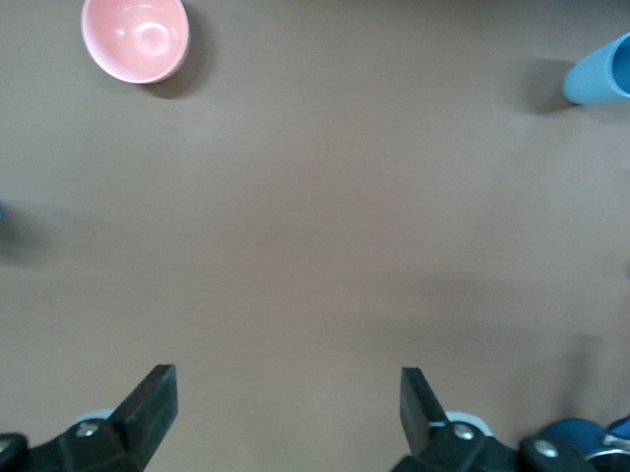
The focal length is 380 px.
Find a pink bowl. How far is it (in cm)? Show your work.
Position in the image: (133, 38)
Edges: (84, 41), (189, 41)
Size in the image = 189 - 84 = 105 px
Real size ≈ 13.7 cm
Depth = focal length × real size / size in the image = 380 × 13.7 / 105 = 49.6 cm
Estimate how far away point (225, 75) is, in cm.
54.9
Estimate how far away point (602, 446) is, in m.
0.59
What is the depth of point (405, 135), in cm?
56.5
